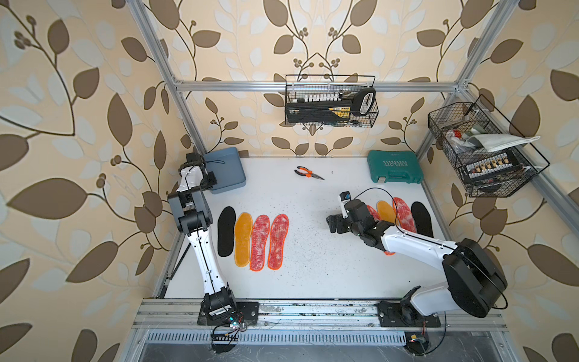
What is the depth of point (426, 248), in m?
0.510
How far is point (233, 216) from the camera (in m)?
0.998
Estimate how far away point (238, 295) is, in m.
0.810
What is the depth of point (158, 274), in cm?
88.3
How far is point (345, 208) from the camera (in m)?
0.708
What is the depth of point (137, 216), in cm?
74.6
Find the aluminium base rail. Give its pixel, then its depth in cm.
(148, 314), 76.4 cm
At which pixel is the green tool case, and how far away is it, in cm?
(385, 166), 112.9 cm
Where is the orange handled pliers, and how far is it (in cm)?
(309, 174), 114.3 cm
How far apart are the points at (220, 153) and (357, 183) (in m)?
0.746
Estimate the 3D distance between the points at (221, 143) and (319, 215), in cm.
65.7
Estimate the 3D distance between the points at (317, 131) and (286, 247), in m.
0.591
